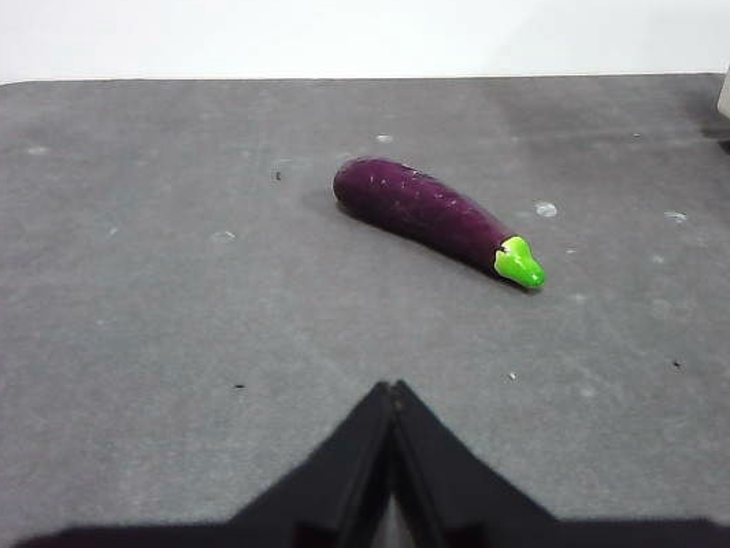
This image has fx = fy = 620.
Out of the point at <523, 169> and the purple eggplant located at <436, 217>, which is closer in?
purple eggplant located at <436, 217>

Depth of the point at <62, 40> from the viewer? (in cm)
70.2

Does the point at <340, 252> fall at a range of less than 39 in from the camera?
yes

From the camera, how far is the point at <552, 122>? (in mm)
610

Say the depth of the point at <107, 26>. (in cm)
69.8

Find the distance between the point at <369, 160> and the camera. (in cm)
44.1

